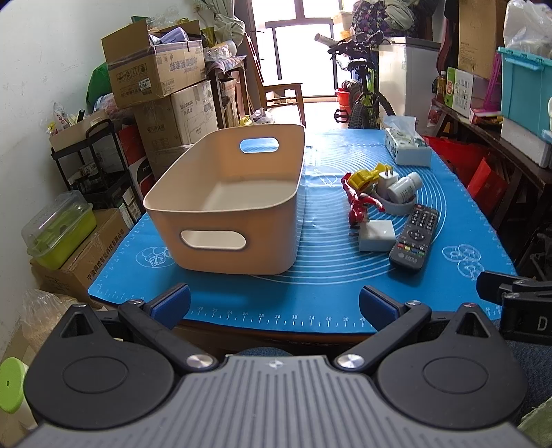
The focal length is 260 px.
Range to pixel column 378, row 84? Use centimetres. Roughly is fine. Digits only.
182
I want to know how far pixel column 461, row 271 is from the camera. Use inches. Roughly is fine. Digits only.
11
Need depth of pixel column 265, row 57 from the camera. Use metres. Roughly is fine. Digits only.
2.58
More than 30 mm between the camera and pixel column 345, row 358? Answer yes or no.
yes
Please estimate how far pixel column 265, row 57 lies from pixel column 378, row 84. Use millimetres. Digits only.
1488
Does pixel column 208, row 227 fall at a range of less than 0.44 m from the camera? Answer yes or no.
yes
